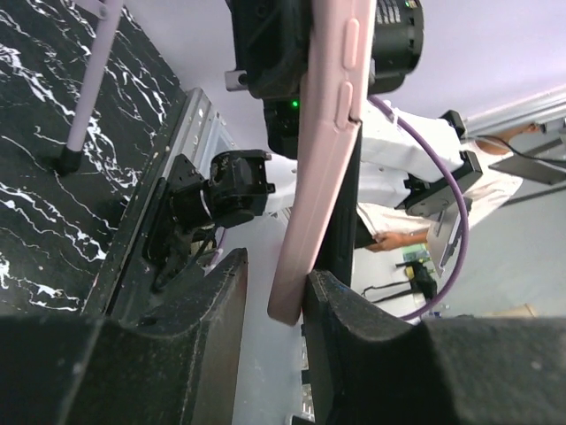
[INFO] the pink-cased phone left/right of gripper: right
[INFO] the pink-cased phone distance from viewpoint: 0.10 m
